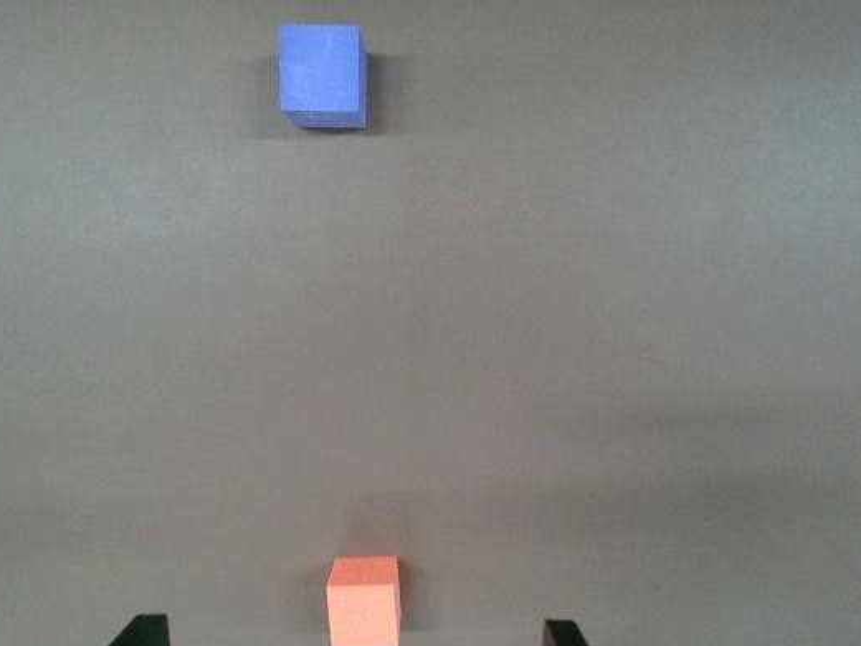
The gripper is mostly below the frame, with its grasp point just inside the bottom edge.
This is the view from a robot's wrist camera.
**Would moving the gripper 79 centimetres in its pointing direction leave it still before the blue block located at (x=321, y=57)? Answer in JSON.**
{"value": false}

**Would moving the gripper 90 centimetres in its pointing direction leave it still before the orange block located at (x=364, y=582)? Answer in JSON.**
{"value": false}

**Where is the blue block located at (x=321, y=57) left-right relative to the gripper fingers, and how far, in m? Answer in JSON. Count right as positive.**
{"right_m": -0.048}

